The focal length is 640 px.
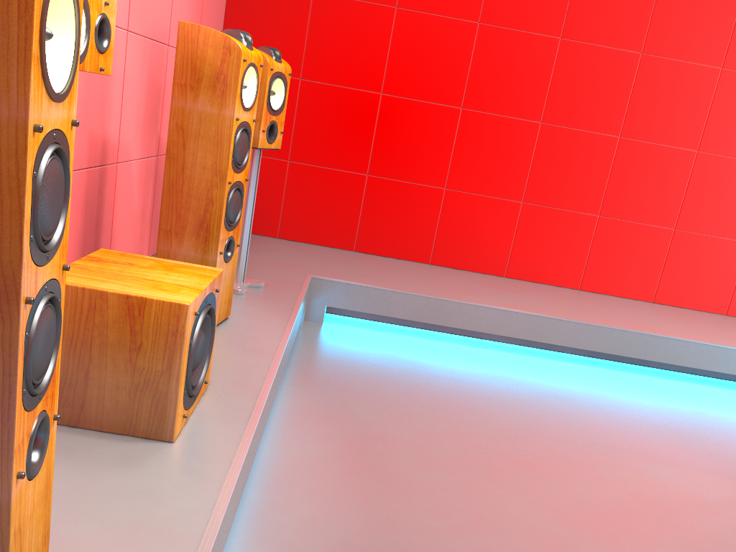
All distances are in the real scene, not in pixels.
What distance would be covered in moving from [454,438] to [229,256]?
108 centimetres

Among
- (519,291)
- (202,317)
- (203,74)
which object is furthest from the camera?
(519,291)

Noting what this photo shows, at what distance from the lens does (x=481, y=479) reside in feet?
7.02

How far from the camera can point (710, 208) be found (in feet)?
13.3

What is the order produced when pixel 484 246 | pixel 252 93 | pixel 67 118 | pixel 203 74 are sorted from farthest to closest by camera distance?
pixel 484 246 > pixel 252 93 > pixel 203 74 > pixel 67 118

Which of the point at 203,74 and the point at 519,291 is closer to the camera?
the point at 203,74

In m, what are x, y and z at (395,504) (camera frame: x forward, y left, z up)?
(1.91, -0.08, -0.68)

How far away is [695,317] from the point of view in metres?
4.01

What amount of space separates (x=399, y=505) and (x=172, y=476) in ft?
2.48

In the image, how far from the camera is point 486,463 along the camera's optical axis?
2249 mm

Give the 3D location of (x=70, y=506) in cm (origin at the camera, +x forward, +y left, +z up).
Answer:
(127, 59, -46)

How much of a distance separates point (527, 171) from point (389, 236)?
0.96m

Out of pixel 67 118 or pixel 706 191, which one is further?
pixel 706 191

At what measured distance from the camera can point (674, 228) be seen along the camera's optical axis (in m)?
4.09

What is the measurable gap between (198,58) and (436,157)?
2129 millimetres

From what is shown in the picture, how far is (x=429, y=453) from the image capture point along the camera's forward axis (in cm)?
224

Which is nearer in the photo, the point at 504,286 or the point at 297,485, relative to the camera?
the point at 297,485

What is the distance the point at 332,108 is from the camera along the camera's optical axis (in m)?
3.91

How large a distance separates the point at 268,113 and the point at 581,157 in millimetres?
2183

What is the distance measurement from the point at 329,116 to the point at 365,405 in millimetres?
2057

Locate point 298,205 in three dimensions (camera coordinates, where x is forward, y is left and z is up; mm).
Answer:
(4056, 441, 451)

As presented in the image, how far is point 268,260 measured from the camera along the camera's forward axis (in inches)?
138

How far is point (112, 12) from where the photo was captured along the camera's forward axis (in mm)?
1695
